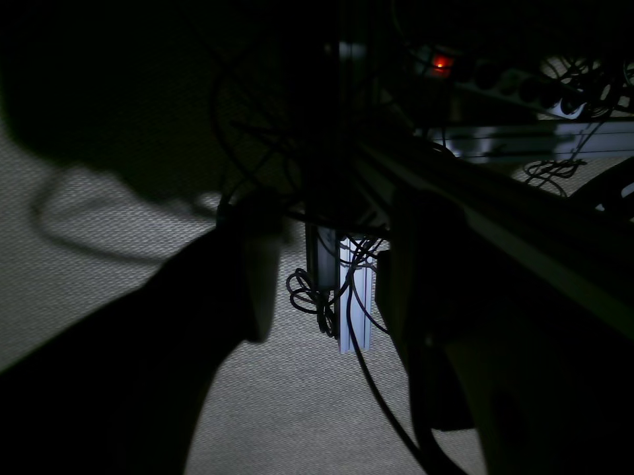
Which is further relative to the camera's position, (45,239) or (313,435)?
(313,435)

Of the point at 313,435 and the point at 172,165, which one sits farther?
the point at 313,435

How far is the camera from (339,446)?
755 millimetres

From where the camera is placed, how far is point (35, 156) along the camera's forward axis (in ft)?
1.583

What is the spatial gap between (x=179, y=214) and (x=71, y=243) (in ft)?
0.501

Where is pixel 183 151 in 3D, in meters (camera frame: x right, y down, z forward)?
(-0.180, -0.117, 0.504)

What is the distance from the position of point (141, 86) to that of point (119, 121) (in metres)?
0.054

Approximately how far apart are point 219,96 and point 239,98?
25 mm

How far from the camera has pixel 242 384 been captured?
2.158 ft

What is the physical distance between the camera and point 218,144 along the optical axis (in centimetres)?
50.6

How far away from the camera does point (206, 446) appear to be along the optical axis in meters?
0.701

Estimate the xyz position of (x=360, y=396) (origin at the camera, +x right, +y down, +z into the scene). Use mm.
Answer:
(89, 318, 710)

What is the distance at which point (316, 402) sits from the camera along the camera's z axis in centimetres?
69.8

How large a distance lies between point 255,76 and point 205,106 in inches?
3.13

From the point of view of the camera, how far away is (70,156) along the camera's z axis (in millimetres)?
488

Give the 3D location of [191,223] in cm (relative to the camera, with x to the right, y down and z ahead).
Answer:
(-18.3, -2.0, 54.2)

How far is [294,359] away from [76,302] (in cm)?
35.3

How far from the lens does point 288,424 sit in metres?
0.708

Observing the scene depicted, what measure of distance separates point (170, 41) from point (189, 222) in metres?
0.235

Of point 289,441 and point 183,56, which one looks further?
point 289,441

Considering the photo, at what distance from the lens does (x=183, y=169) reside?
1.683 ft
